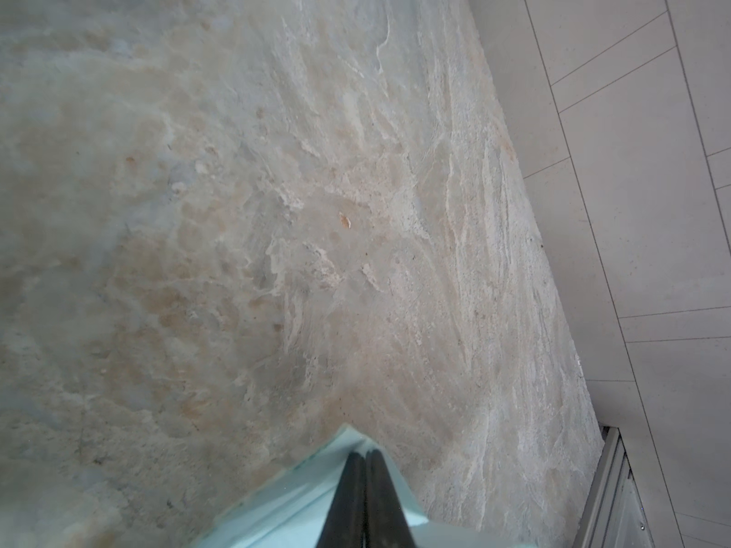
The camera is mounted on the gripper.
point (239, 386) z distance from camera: 15.6 centimeters
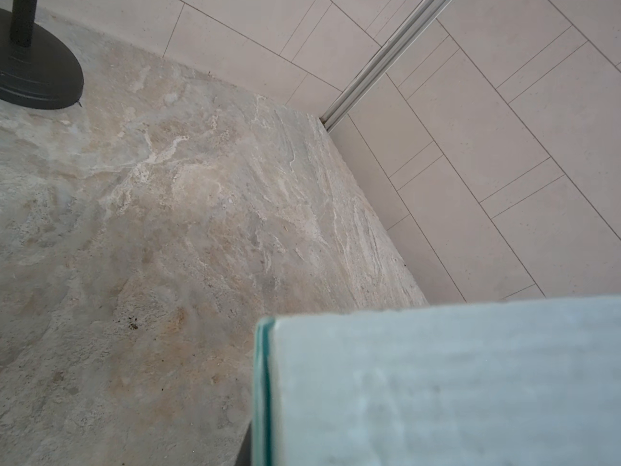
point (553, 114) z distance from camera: 64.3 centimeters
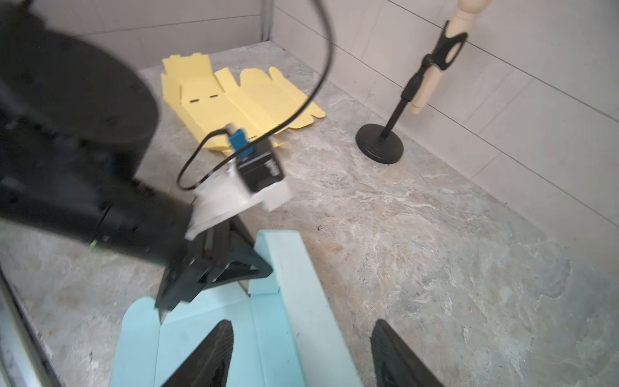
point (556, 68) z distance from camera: 38.4 centimeters
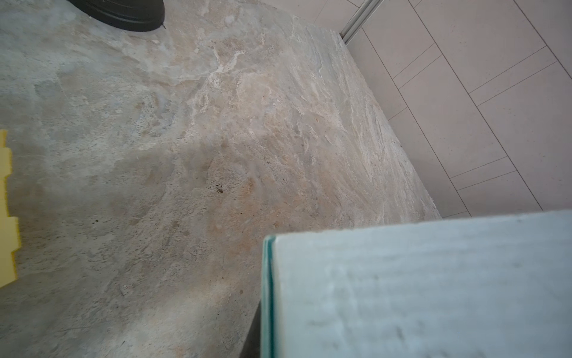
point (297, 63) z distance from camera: 45.2 centimeters
